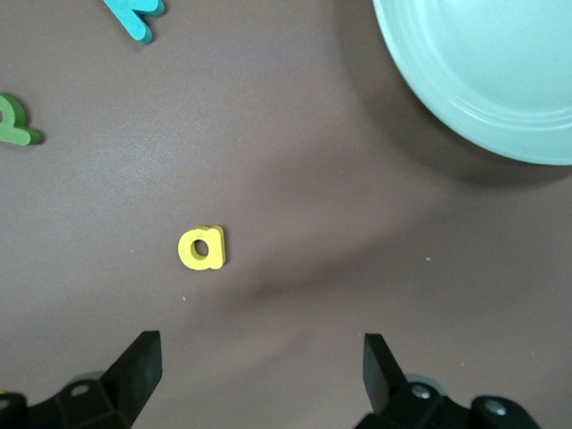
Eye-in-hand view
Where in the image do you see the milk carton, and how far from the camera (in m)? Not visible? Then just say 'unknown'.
unknown
please estimate depth for the round pale green plate at <483, 80>
Use m. Not visible? Then just say 'unknown'.
0.178
Is the point at <331, 350> farther from the camera than the point at <495, 67>, or is it the other way around?
point at <331, 350>
